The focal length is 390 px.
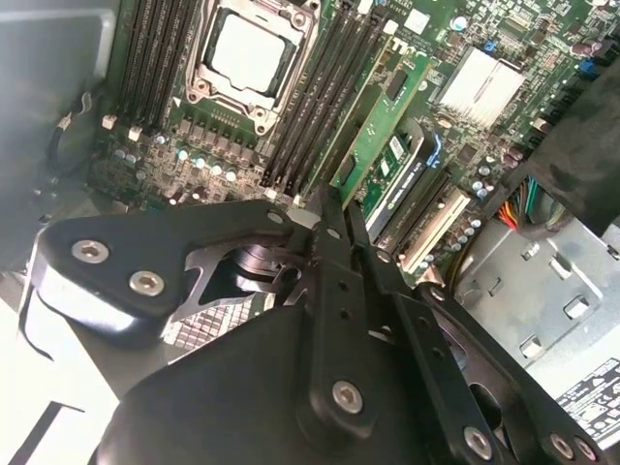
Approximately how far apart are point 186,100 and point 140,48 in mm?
45

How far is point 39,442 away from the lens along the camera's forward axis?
1281 mm

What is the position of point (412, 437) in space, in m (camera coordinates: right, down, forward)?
(0.019, 0.038, 0.070)

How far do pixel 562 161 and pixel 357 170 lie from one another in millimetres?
164

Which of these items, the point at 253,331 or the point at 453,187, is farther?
the point at 453,187

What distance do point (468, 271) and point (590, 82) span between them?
0.167m

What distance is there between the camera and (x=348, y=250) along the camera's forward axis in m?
0.121

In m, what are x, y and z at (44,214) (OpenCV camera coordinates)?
(-0.175, -0.010, 0.251)

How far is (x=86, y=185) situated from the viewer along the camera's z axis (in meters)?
0.328

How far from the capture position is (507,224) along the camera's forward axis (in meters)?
0.305

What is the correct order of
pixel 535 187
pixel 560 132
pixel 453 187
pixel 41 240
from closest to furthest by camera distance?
pixel 41 240, pixel 560 132, pixel 535 187, pixel 453 187

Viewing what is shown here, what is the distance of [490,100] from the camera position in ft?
0.884

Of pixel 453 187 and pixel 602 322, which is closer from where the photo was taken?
pixel 602 322

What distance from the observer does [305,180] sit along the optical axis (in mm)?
316

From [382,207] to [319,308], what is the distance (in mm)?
177

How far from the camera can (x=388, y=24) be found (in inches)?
9.49

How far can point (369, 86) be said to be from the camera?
0.917ft

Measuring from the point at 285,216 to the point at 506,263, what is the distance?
239 mm

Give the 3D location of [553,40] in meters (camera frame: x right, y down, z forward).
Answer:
(0.167, -0.129, 0.258)

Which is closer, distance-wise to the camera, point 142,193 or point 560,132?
point 560,132

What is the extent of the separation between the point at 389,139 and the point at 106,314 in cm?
24.0

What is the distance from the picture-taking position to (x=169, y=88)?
28.4 cm

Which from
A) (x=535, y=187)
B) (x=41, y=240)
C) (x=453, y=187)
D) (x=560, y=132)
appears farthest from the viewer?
(x=453, y=187)
